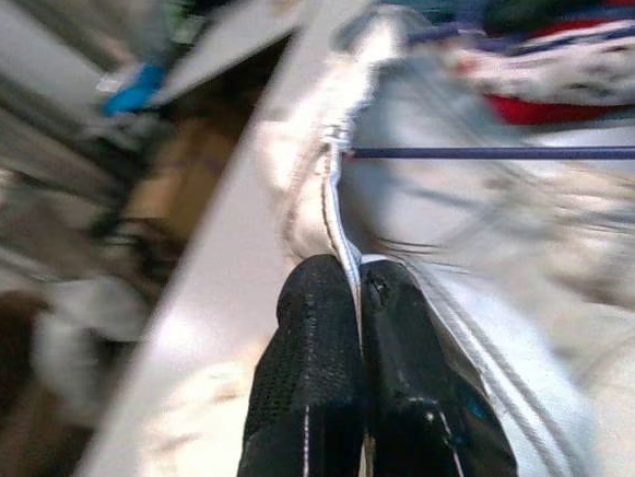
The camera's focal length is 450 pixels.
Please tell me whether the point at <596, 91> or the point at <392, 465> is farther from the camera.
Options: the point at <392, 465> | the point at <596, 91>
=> the point at <596, 91>
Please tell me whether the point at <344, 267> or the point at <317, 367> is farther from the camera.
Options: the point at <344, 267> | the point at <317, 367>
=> the point at <344, 267>
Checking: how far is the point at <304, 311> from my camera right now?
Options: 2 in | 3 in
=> 3 in
